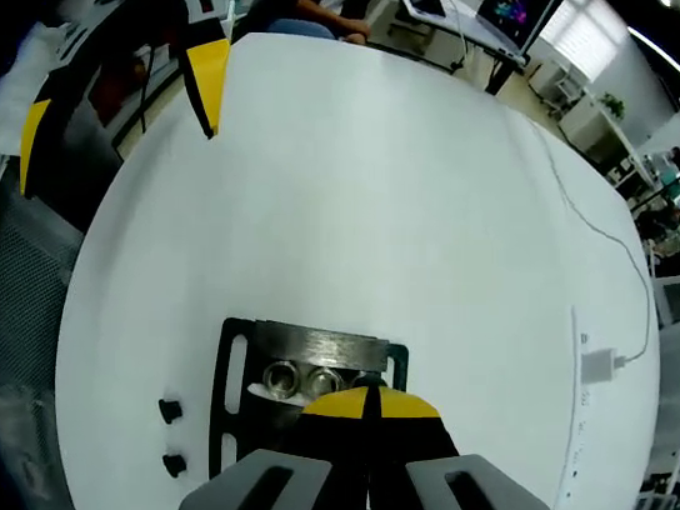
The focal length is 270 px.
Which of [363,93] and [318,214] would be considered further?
[363,93]

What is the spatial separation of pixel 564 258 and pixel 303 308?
354mm

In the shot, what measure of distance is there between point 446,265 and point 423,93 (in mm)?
289

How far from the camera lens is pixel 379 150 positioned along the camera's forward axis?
0.883ft

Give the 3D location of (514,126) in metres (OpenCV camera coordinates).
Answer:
(0.325, -0.248, 0.382)

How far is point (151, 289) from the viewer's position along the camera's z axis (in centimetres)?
17.2

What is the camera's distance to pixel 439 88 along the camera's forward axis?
36.7cm

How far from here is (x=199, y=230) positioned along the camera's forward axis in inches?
7.80

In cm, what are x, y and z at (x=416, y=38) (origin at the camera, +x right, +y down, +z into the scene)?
(72.4, -220.5, 193.6)

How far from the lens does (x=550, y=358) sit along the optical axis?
0.213 metres

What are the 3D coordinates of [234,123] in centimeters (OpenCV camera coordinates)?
(-11.8, -14.5, 25.1)

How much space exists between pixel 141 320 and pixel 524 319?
35.4 centimetres

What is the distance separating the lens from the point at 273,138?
250 mm

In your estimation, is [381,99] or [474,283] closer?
[474,283]

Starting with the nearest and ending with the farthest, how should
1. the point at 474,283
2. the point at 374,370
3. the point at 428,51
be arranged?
the point at 374,370 → the point at 474,283 → the point at 428,51

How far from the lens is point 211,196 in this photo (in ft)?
0.695

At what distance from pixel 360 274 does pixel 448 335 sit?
3.58 inches

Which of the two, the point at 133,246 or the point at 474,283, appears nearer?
the point at 133,246

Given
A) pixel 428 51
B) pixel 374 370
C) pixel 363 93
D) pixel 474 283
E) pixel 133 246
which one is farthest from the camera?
pixel 428 51

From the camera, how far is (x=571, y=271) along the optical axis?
0.271 meters

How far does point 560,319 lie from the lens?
9.30 inches

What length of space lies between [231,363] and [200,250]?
0.298ft

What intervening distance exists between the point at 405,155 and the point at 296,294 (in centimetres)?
19.1
